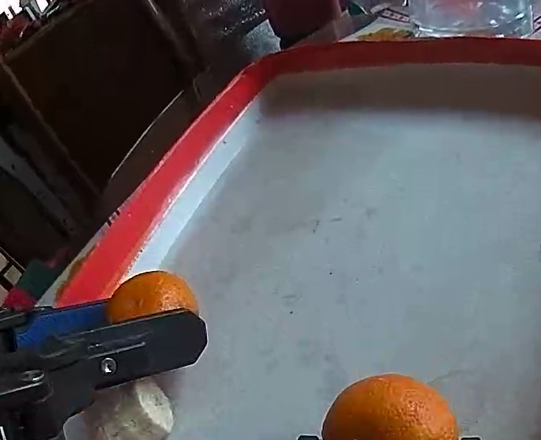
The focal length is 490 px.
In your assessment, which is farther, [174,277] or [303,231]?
[303,231]

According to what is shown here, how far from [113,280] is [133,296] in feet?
0.183

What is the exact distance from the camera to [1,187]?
1074mm

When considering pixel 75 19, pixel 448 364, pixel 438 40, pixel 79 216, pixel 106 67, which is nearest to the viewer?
pixel 448 364

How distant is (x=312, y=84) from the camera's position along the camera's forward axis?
0.914 feet

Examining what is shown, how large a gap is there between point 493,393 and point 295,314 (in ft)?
0.255

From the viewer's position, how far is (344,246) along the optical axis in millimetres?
190

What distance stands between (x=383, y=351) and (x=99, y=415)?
10.1 centimetres

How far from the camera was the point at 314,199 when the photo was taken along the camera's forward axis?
0.714 feet

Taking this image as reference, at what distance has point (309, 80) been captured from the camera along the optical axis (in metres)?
0.280

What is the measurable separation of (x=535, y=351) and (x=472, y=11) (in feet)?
0.706

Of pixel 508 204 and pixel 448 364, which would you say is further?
pixel 508 204

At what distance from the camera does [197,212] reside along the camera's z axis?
251mm

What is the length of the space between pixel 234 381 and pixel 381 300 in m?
0.060

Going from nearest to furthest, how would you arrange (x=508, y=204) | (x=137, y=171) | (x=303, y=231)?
(x=508, y=204), (x=303, y=231), (x=137, y=171)

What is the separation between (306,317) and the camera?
0.174 meters

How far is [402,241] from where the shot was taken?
17.9 centimetres

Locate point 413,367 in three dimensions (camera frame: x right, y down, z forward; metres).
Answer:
(0.044, 0.046, 0.142)

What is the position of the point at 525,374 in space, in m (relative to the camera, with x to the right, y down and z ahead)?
(0.074, 0.044, 0.123)

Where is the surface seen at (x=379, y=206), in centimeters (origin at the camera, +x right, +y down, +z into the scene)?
(4.5, -0.6, 19.8)

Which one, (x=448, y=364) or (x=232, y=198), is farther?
(x=232, y=198)

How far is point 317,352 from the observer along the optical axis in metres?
0.161

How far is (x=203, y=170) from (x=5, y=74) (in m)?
0.975
